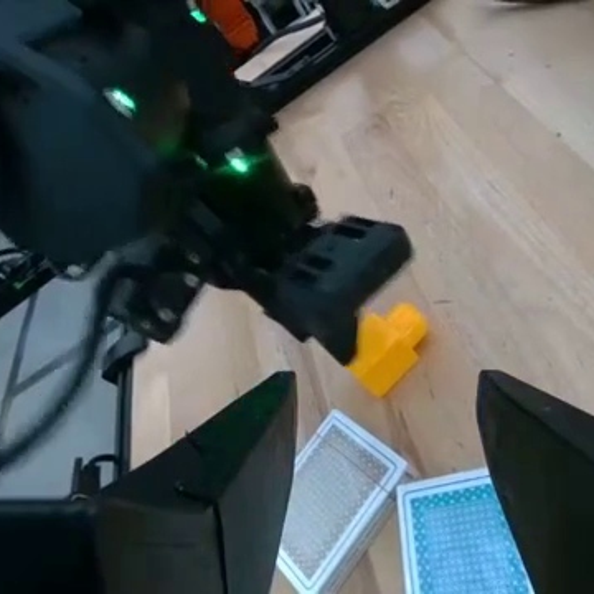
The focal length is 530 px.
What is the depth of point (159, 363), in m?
0.49
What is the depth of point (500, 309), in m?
0.34
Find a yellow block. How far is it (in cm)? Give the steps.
Location: (388, 337)
Opposite edges: (372, 391), (400, 305)
Apparent size = sqrt((400 - 372)^2 + (391 - 305)^2) = 90 px
Actual size ≈ 5.8 cm
Depth = focal length * actual size / apparent size = 530 * 5.8 / 90 = 34.2 cm
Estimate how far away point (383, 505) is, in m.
0.29
